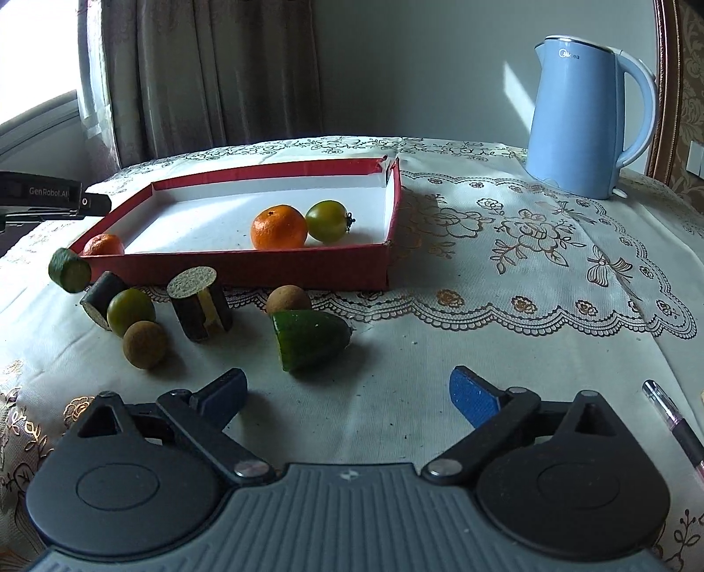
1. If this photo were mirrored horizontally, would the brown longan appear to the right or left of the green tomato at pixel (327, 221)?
right
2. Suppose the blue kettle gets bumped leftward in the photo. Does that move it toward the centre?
yes
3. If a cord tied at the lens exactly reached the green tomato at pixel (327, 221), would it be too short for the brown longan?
no
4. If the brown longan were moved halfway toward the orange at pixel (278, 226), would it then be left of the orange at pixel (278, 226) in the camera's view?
yes
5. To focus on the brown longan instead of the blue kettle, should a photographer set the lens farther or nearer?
nearer
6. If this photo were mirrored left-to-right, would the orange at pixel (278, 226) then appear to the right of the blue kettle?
yes
